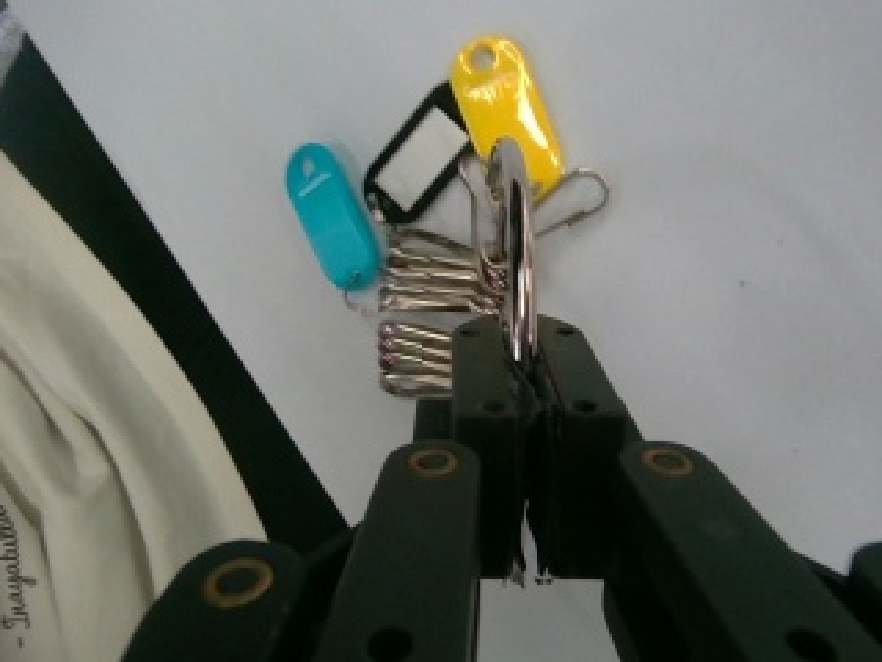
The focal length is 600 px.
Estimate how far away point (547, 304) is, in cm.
17.3
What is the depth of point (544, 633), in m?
0.184
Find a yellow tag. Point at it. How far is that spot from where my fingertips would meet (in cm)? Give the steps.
Where the fingertips would meet: pixel (509, 365), depth ≈ 11.2 cm
Yellow tag: pixel (497, 97), depth ≈ 16.5 cm
Ahead = object depth - fingertip depth = 16.5 - 11.2 = 5.3 cm
Right of the fingertips ≈ 0.1 cm
Down from the fingertips ≈ -7.0 cm
Total distance = sqrt(ahead^2 + right^2 + down^2) = sqrt(5.3^2 + 0.1^2 + (-7.0)^2) = 8.8 cm
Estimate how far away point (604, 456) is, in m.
0.079
